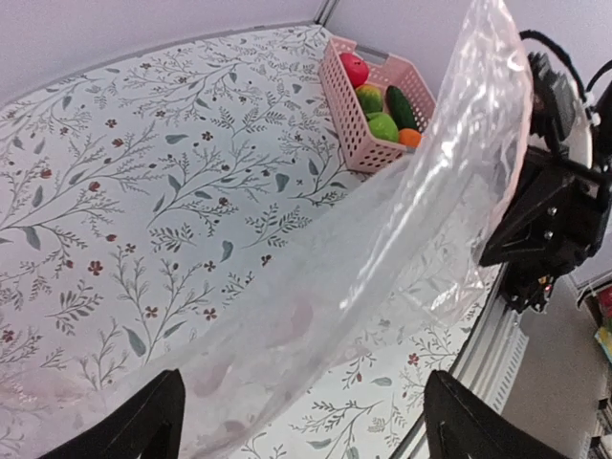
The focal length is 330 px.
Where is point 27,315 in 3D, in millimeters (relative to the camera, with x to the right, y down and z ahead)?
(-284, 93, 244)

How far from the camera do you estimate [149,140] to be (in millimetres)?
399

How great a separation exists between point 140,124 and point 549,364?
829mm

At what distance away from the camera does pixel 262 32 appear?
0.633 meters

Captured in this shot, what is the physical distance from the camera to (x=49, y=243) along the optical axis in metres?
0.288

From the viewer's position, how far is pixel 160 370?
278 millimetres

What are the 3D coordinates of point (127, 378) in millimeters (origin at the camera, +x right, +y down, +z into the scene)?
(-170, 149, 262)

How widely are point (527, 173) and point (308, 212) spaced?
289 millimetres

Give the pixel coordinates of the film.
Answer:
[382,240]

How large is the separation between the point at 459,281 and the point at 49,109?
21.37 inches

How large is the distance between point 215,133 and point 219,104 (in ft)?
0.211

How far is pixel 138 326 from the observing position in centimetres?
29.1

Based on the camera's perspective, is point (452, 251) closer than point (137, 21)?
Yes

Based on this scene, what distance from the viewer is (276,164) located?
0.456 metres

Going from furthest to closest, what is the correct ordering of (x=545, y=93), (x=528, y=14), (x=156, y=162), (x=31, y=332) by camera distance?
(x=528, y=14), (x=156, y=162), (x=31, y=332), (x=545, y=93)

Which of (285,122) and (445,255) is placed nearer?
(445,255)

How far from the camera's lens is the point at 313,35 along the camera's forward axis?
2.304 ft

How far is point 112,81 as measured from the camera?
0.424 m

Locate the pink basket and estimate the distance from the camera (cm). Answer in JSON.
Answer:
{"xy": [344, 124], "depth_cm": 50.6}
